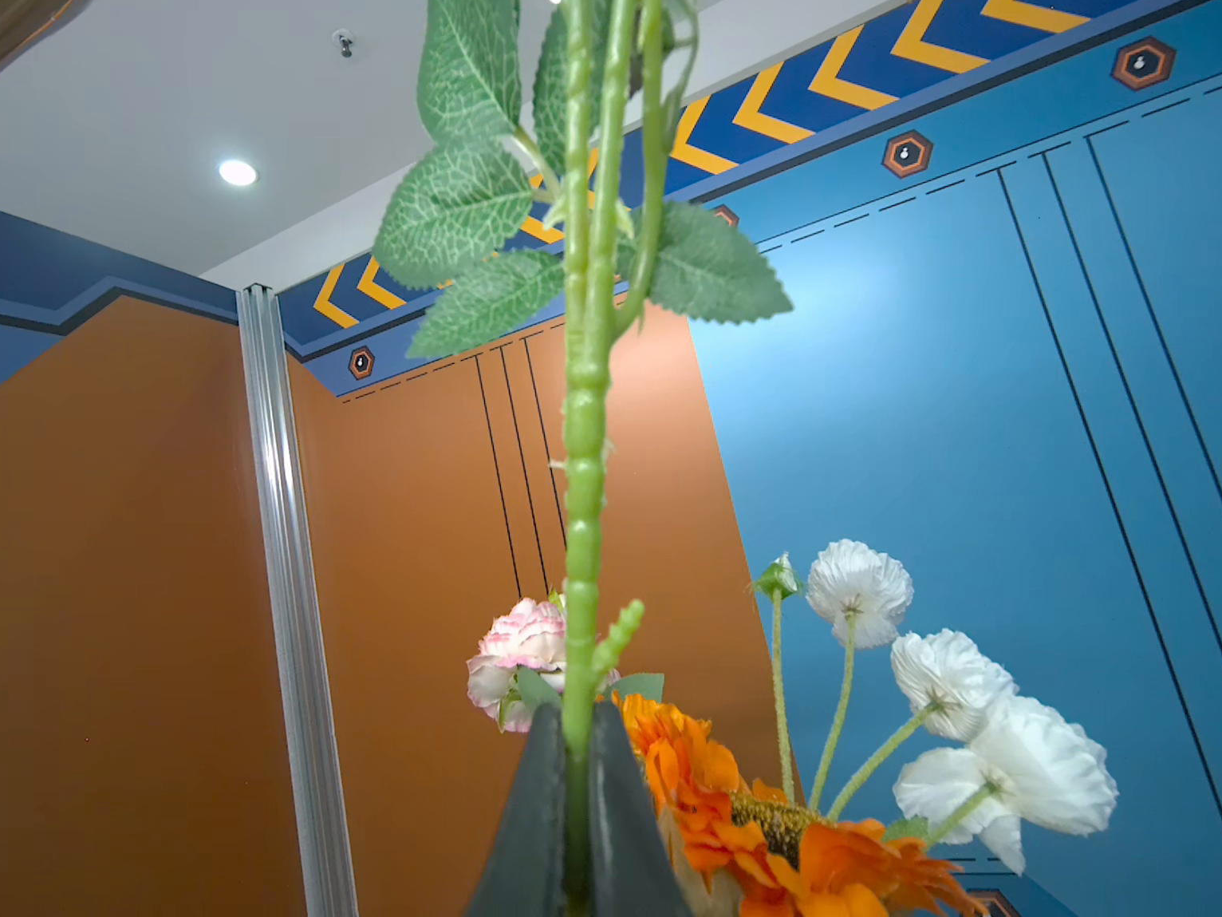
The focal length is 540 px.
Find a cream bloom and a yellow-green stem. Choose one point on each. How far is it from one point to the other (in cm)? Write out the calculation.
Cream bloom: at (858, 583), depth ≈ 32.6 cm
Yellow-green stem: at (922, 712), depth ≈ 26.0 cm
Offset in the image plane ≈ 4.0 cm
Depth offset = 32.6 - 26.0 = 6.6 cm
Straight-line distance = sqrt(offset in the image plane^2 + depth offset^2) = sqrt(4.0^2 + 6.6^2) = 7.7 cm
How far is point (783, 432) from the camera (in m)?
0.577
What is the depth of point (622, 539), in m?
0.629
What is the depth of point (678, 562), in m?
0.606
